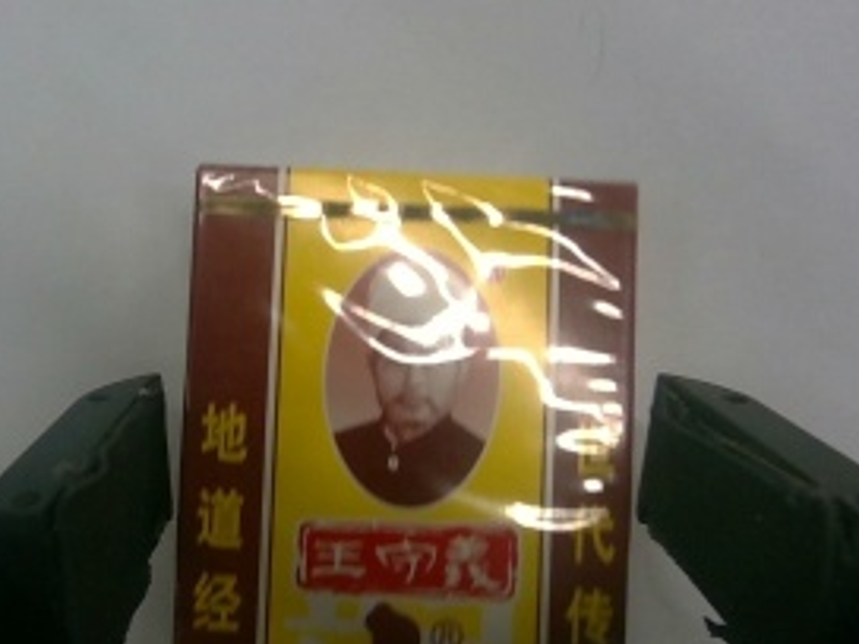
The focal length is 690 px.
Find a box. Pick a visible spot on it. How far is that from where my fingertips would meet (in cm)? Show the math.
Where the fingertips would meet: pixel (400, 418), depth ≈ 11.2 cm
Box: pixel (405, 516), depth ≈ 7.9 cm
Ahead = object depth - fingertip depth = 7.9 - 11.2 = -3.3 cm
Right of the fingertips ≈ -0.2 cm
Down from the fingertips ≈ 0.9 cm
Distance = √(ahead² + right² + down²) = √((-3.3)² + (-0.2)² + 0.9²) = 3.4 cm
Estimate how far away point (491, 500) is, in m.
0.08
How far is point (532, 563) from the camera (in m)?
0.08
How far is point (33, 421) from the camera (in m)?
0.12
